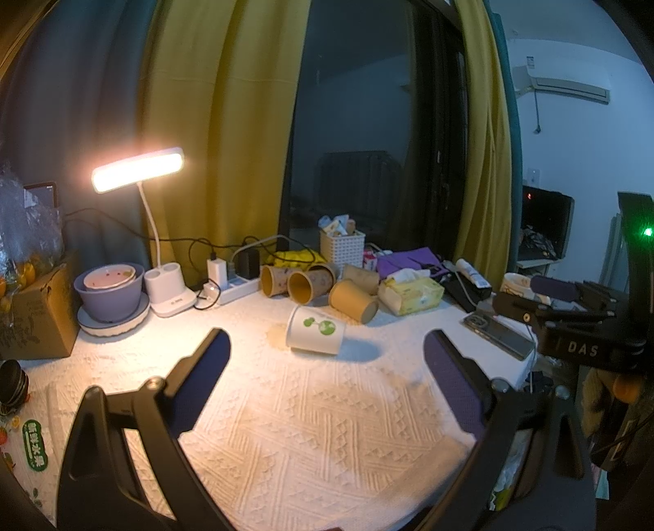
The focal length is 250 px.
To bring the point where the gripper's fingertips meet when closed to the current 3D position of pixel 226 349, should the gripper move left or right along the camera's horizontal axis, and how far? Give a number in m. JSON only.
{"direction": "left", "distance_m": 0.047}

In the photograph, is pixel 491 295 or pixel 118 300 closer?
pixel 118 300

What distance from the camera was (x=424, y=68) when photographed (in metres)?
0.95

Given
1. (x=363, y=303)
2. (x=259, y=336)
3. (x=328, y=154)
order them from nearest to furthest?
(x=259, y=336)
(x=363, y=303)
(x=328, y=154)

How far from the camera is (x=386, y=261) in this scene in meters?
0.69

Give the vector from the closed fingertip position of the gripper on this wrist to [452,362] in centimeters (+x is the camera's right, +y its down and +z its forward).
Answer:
(5.2, 0.5, -4.5)

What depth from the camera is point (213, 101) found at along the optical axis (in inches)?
16.80

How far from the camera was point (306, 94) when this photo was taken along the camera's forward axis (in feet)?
2.15

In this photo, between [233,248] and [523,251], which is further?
[523,251]

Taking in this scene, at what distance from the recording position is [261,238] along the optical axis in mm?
610

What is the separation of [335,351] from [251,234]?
363mm

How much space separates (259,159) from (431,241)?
954 mm

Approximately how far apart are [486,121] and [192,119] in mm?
1188

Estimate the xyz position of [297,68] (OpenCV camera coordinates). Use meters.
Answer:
(-0.060, -0.445, 0.440)

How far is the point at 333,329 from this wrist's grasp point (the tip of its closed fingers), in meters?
0.24

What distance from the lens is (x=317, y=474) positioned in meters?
0.18

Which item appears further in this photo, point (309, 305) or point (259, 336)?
point (309, 305)

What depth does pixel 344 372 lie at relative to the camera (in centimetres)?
34.2

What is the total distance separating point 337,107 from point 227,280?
68.2cm

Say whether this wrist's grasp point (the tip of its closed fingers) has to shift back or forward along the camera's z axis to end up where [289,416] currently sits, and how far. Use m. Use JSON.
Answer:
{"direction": "forward", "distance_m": 0.130}

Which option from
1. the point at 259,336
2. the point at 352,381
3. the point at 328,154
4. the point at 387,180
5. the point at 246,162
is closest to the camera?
the point at 352,381

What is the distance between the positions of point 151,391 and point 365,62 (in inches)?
45.69

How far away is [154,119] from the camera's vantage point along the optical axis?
33.3cm

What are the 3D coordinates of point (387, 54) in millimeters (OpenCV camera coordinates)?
(297, -987, 841)

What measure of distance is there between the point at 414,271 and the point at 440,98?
3.346 ft

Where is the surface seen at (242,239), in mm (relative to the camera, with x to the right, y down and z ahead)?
(-197, -59, 579)

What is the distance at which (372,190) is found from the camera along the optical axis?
1.00 meters
